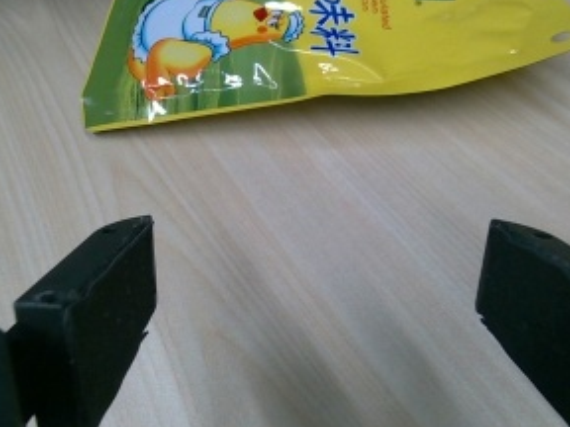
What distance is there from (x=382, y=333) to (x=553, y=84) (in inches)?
4.97

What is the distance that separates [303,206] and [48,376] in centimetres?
10.8

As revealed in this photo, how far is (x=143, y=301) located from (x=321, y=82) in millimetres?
118

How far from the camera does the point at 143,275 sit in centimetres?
8.6

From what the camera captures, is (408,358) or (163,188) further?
(163,188)

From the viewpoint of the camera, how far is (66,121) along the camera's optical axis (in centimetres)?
19.8

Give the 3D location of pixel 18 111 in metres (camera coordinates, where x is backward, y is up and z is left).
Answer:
(-0.205, 0.050, 0.130)

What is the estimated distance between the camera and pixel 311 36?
0.178 m

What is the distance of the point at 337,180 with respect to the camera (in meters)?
0.163

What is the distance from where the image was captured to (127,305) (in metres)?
0.079

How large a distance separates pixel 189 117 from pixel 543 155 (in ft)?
0.466

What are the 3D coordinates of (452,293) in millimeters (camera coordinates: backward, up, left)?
(-137, -25, -52)

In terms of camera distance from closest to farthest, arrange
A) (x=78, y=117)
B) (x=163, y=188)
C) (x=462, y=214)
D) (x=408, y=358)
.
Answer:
(x=408, y=358), (x=462, y=214), (x=163, y=188), (x=78, y=117)

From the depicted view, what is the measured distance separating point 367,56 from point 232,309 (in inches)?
4.45

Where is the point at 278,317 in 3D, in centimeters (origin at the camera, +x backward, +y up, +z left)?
(-13.9, -3.3, 0.2)

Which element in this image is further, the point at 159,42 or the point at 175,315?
the point at 159,42

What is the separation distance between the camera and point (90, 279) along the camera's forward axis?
68mm

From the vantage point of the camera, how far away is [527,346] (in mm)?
80

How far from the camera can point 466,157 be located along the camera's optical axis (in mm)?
162

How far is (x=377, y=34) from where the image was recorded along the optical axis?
0.180 metres

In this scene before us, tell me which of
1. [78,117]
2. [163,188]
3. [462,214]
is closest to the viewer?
[462,214]

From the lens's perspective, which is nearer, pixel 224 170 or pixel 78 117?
pixel 224 170
